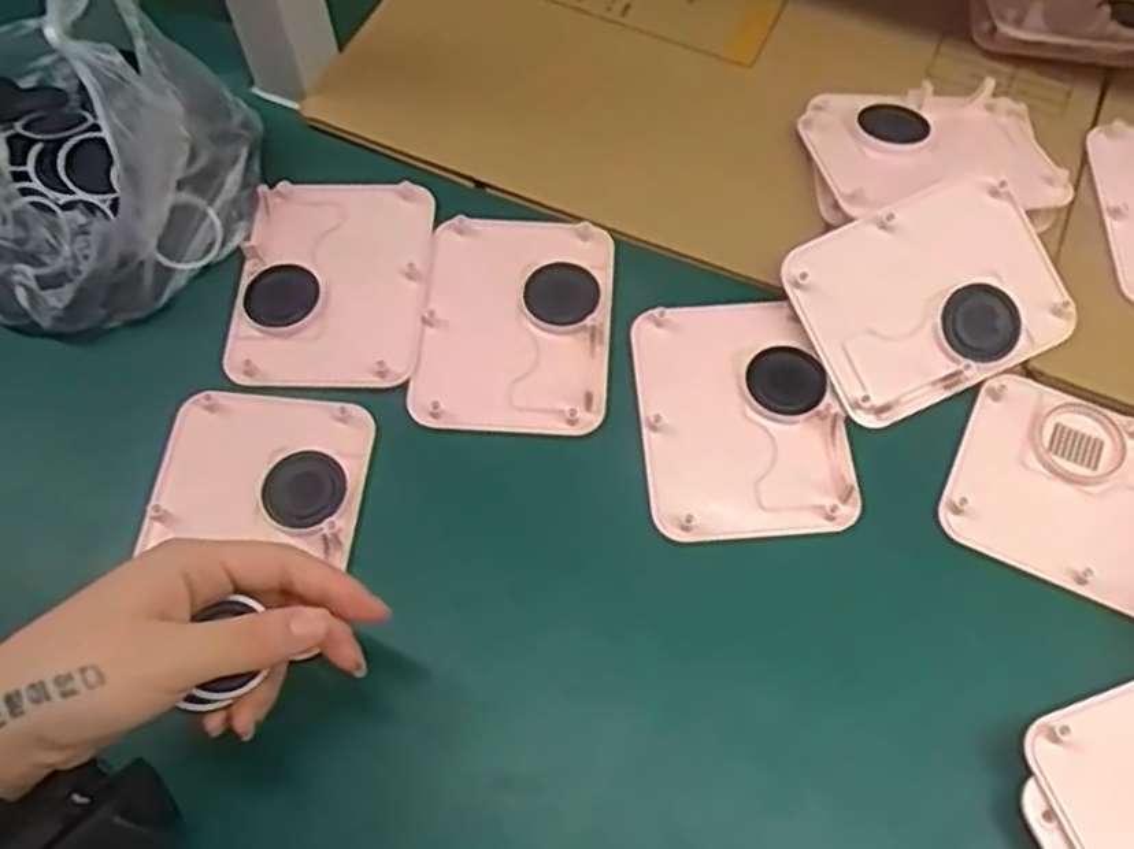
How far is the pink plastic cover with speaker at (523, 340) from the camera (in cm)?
51.6
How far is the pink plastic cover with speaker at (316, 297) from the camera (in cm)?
52.8
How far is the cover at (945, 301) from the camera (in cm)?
49.7
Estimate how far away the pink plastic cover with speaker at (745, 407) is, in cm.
49.1
